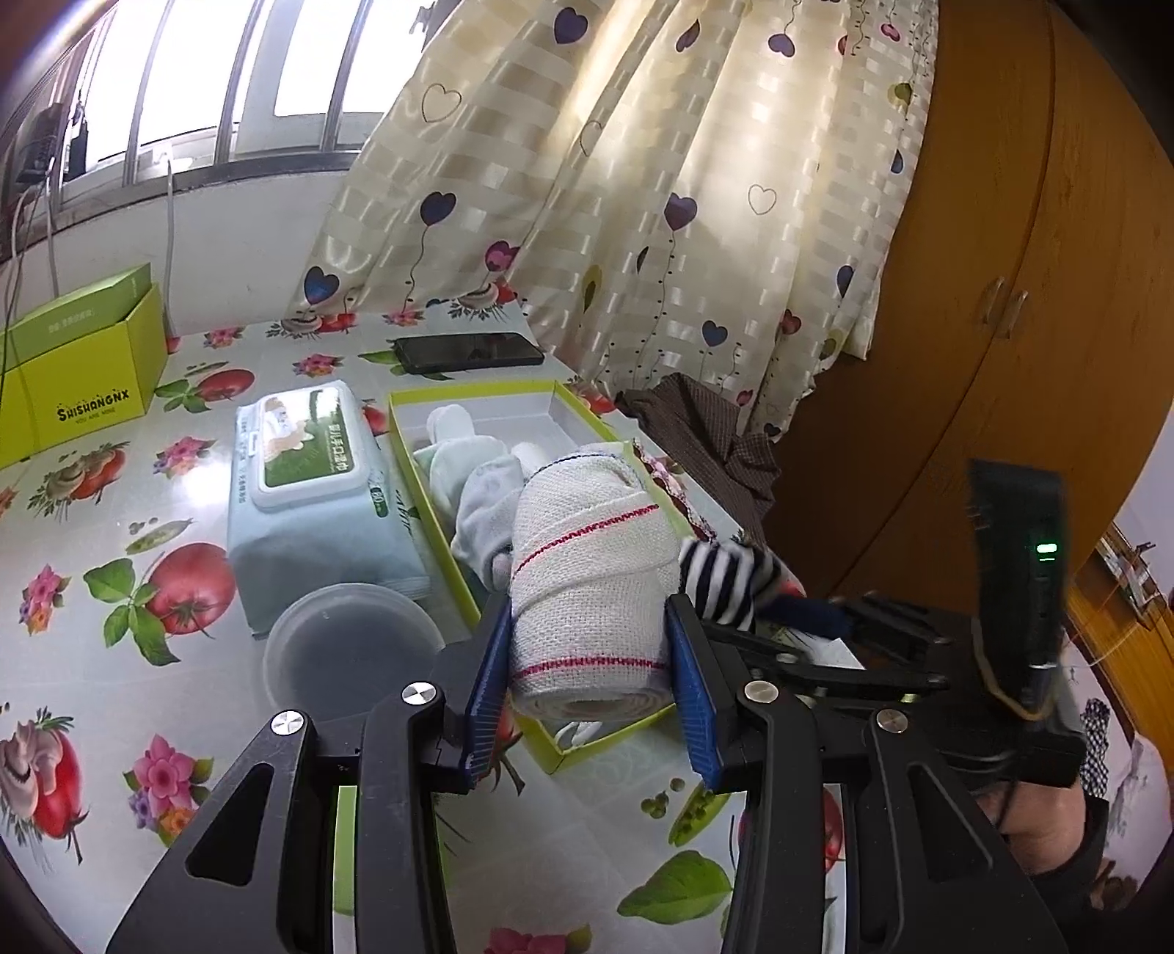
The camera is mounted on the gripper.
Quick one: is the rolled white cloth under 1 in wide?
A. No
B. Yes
A
